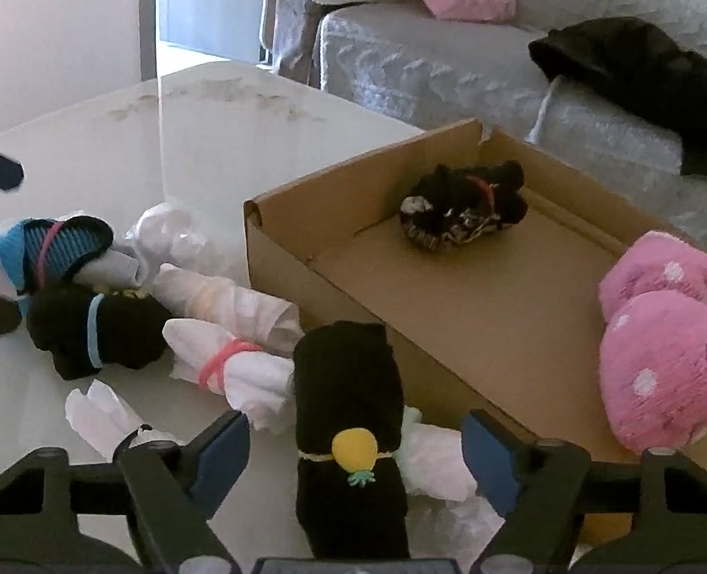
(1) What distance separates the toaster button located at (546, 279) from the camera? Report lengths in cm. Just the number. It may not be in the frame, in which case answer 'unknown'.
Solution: unknown
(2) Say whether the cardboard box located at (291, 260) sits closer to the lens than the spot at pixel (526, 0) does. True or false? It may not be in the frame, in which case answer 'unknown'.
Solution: True.
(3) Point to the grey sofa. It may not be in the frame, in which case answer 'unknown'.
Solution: (429, 47)
